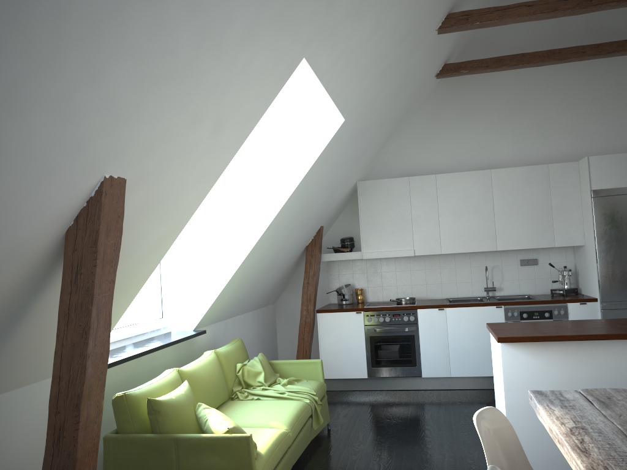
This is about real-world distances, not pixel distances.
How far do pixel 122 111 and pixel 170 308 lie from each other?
292 cm

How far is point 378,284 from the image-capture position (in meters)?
6.71

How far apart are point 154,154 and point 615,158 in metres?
4.92

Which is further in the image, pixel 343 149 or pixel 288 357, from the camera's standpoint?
pixel 288 357

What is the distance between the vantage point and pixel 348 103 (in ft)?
13.6

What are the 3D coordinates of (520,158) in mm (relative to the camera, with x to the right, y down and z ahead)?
(2445, -899, 6405)

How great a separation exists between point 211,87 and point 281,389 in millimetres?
2668

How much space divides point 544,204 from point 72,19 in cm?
542

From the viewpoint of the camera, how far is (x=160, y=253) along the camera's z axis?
3.02 m

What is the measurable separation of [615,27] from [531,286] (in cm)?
311

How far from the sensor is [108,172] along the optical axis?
2.12 m

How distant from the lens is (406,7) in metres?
3.85

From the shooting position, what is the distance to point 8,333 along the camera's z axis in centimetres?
226

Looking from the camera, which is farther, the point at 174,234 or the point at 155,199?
the point at 174,234

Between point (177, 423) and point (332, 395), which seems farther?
point (332, 395)

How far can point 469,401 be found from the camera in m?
5.34

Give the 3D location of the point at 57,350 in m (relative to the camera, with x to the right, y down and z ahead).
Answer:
(-1.00, 0.45, 2.13)

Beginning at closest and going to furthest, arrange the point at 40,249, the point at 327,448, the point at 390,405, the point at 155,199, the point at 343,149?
the point at 40,249 → the point at 155,199 → the point at 327,448 → the point at 343,149 → the point at 390,405

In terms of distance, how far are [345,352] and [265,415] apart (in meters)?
2.44

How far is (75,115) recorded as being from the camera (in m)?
1.77

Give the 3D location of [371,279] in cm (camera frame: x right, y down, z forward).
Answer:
(72, 56, 673)

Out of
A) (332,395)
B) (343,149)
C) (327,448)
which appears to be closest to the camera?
(327,448)

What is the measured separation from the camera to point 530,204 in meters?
5.93
